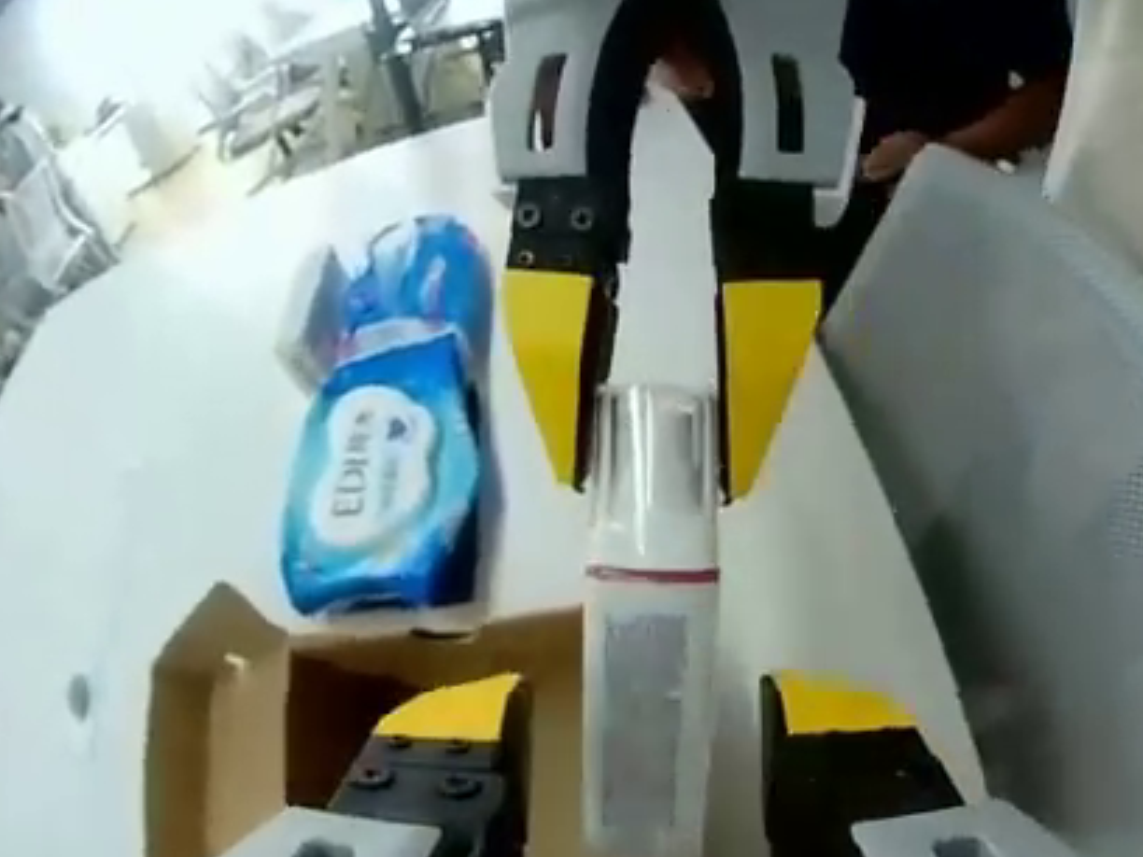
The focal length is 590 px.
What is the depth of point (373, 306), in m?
0.377
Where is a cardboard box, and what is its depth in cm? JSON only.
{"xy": [267, 715], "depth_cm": 18.8}
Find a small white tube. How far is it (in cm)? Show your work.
Position in the image: (654, 477)
Endpoints: (583, 625), (715, 630)
Apparent size = √((715 − 583)² + (630 − 625)²) = 132 px
Physical size ≈ 2.7 cm
Distance from the camera = focal length × physical size / apparent size = 590 × 2.7 / 132 = 12.1 cm
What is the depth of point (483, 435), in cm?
36.5
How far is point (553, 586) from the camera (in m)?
0.300
